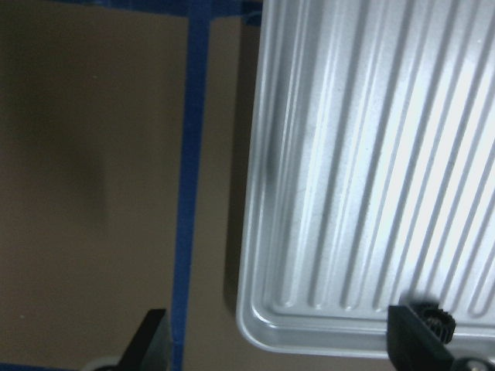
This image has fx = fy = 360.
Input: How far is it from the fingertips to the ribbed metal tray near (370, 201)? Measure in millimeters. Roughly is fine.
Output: 82 millimetres.
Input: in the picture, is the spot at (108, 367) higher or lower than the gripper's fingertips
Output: Lower.
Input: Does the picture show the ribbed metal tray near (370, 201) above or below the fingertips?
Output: Above.
